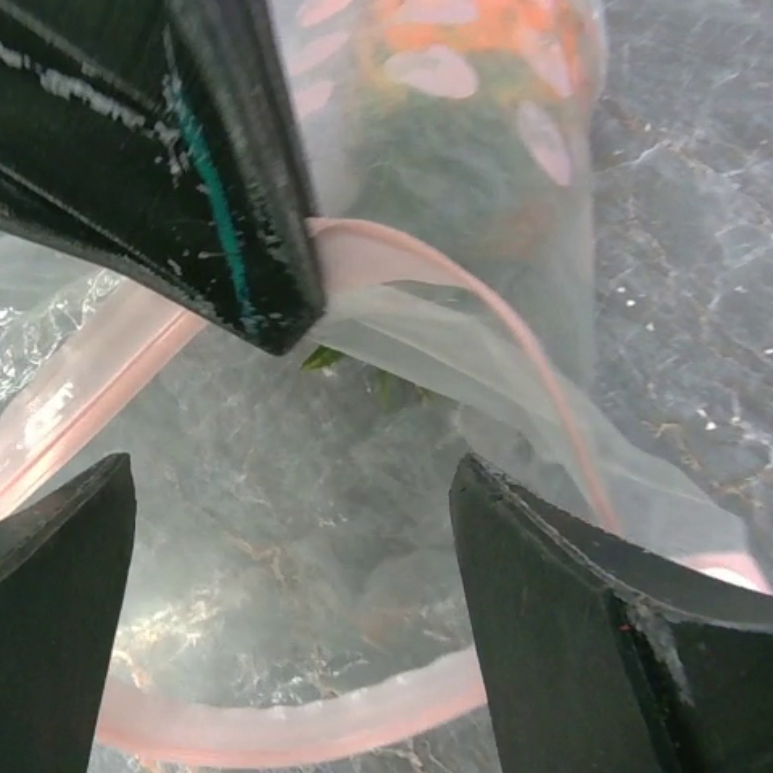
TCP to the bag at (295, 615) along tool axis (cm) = 1.6
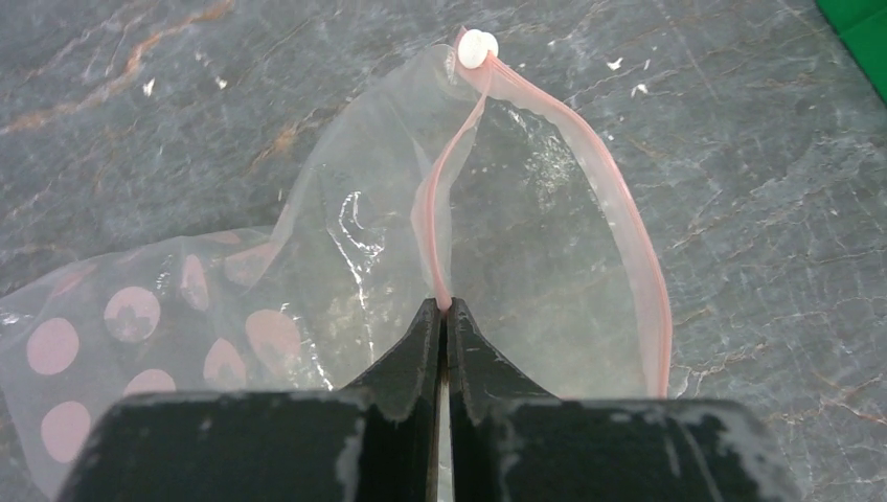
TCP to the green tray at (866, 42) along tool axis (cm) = 22.3
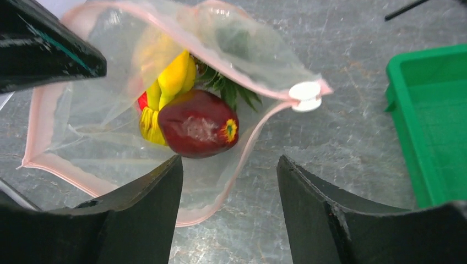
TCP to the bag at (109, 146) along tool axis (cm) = 14.3
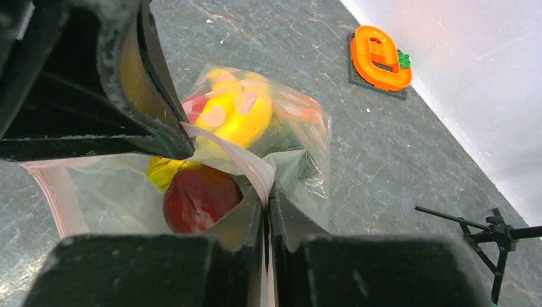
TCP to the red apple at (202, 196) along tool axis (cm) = 4.0
